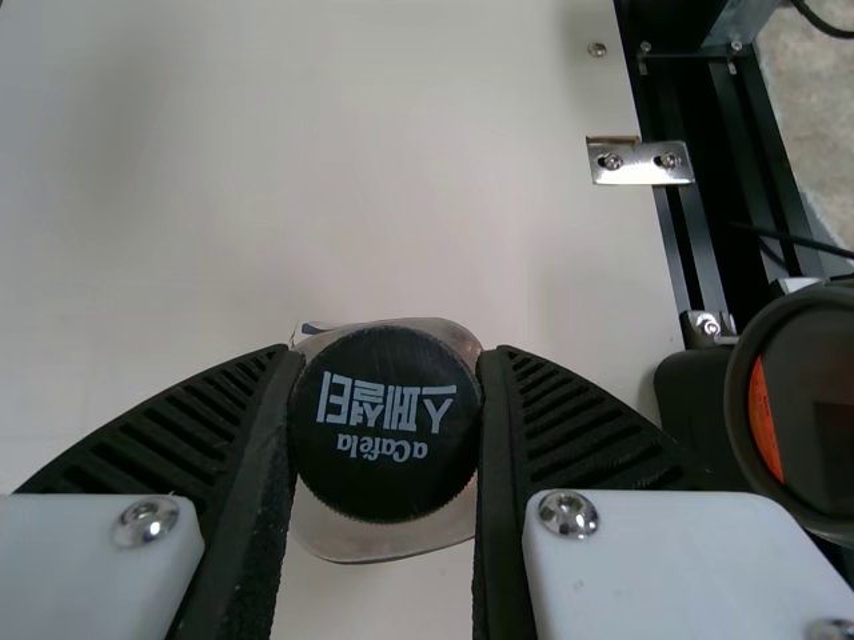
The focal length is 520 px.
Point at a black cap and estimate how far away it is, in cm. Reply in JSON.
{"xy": [387, 400], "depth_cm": 10.4}
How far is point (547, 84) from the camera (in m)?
0.368
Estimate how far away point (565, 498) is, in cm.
7.0
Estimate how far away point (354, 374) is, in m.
0.105
